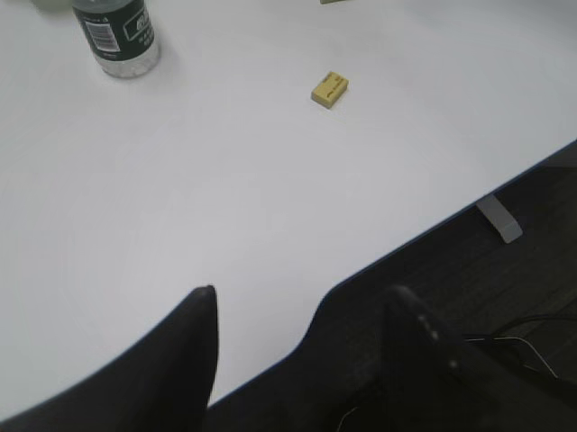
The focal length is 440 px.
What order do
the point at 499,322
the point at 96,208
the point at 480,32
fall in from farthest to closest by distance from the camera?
the point at 499,322 → the point at 480,32 → the point at 96,208

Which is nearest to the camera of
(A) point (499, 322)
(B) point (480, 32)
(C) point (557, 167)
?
(B) point (480, 32)

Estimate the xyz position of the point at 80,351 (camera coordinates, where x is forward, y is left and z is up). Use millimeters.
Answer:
(303, 141, -103)

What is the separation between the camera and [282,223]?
1.152ft

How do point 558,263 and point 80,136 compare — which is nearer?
point 80,136

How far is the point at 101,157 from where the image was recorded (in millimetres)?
374

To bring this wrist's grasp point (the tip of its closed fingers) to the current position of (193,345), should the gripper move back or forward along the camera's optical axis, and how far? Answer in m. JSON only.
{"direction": "back", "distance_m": 0.024}

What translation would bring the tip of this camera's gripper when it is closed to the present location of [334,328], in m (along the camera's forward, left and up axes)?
(0.841, -0.096, -0.245)

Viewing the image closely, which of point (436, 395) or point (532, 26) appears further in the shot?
point (532, 26)

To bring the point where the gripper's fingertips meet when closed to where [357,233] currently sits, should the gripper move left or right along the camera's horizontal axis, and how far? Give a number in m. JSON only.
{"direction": "right", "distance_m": 0.052}

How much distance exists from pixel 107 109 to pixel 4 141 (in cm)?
8.7

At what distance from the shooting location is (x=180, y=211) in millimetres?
353

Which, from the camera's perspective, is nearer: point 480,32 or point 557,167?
point 480,32

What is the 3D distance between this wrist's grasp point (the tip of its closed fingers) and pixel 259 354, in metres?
0.201

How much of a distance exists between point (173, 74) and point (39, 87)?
120 mm

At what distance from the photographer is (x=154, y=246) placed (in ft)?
1.113

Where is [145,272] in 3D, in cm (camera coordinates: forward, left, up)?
(33.0, 10.6, -5.4)

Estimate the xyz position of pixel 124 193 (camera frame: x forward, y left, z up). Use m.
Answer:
(0.359, 0.132, 0.004)

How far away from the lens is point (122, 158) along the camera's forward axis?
1.226 ft

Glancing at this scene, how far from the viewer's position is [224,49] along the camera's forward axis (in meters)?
0.435

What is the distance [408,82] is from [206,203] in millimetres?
223

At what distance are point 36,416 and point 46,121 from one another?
38.3 cm

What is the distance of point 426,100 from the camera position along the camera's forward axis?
0.412 m

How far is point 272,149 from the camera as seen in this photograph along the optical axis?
0.382m

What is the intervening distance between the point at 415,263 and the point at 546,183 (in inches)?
16.74

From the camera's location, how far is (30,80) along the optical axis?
40.9 centimetres

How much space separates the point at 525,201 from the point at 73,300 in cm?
109.0
